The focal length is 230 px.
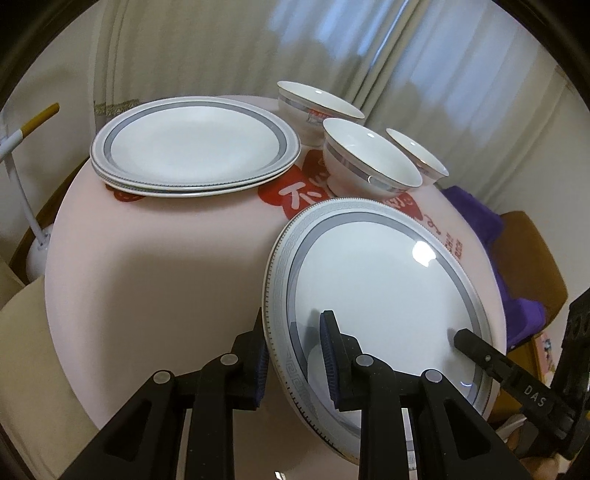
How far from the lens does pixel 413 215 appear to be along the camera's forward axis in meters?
0.281

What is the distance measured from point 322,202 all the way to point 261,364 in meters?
0.131

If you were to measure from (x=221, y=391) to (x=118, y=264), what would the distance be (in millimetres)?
125

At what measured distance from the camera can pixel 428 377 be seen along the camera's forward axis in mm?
64

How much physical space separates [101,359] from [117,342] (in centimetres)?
1.6

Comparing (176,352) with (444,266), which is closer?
(176,352)

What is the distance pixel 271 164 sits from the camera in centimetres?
20.2

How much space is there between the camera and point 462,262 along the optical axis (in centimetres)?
26.2

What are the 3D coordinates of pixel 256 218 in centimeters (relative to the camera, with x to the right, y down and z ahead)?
(-2.7, -3.7, 19.1)

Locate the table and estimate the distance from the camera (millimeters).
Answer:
[155,258], 142 millimeters

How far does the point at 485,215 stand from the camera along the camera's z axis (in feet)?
3.470

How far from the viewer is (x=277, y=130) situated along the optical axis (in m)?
0.241

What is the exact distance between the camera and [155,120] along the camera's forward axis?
19.8 cm

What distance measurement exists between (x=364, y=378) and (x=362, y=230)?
5.50 inches

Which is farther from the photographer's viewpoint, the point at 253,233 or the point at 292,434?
the point at 253,233

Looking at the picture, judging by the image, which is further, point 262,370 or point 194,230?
point 194,230

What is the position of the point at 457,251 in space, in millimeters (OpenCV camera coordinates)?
(245, -17, 274)

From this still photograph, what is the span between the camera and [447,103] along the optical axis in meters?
0.756
